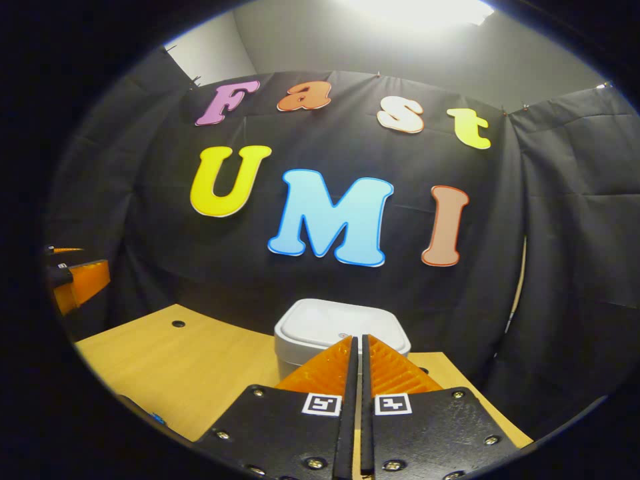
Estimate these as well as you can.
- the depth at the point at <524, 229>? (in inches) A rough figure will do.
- It's roughly 20 in from the lens.
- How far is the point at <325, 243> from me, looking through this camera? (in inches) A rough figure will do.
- Roughly 24 in.
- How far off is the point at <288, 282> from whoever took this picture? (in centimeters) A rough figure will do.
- About 66 cm from the camera.
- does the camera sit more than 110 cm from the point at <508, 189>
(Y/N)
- N.
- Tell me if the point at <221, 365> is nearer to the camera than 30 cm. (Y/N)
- N.
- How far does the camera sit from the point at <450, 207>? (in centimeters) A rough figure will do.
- The depth is 59 cm.
